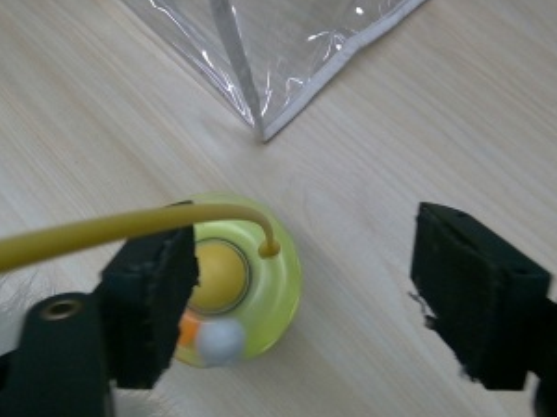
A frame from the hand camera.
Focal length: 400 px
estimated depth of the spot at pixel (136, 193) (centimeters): 26.5
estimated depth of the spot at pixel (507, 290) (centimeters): 7.0
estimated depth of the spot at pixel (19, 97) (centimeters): 28.5
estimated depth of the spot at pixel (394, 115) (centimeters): 29.1
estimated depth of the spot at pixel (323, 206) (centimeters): 26.7
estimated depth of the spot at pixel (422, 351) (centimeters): 24.0
